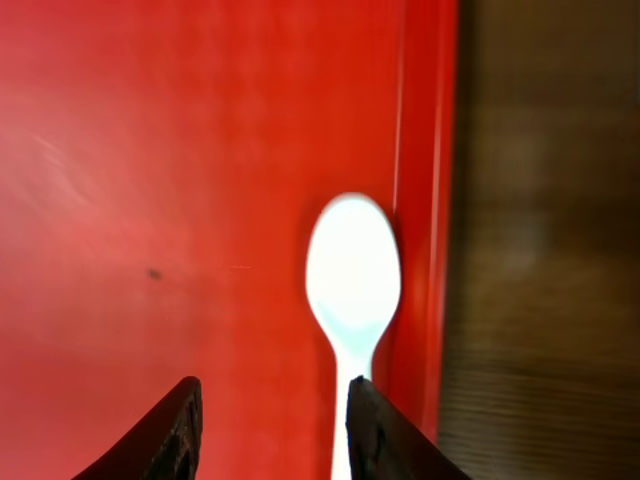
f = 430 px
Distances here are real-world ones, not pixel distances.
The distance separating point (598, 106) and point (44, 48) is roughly 218mm.
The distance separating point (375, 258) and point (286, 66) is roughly 81mm.
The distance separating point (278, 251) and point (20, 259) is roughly 111mm.
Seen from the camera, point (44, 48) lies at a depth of 169mm.
